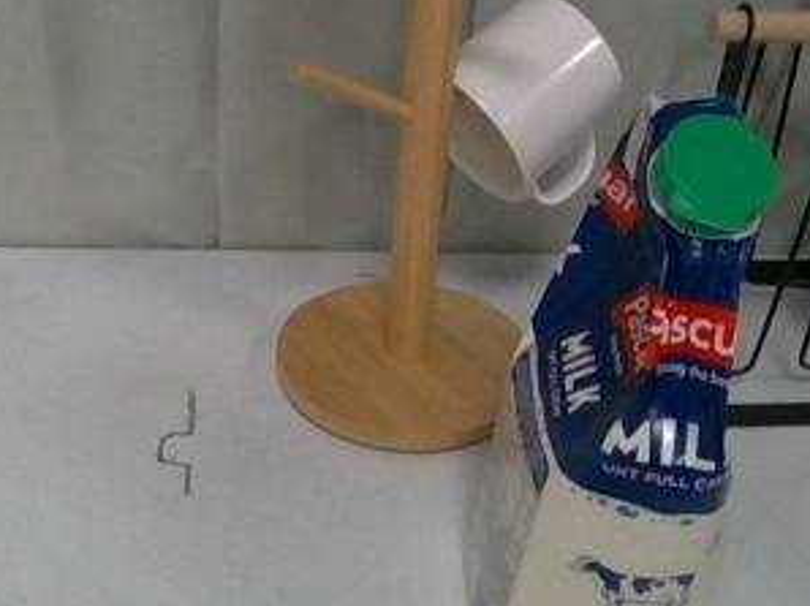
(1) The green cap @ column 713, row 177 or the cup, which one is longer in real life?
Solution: The cup.
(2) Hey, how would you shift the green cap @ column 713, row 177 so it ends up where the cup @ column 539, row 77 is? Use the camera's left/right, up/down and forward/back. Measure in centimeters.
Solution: 0.1 cm to the left, then 5.5 cm up, then 18.2 cm forward.
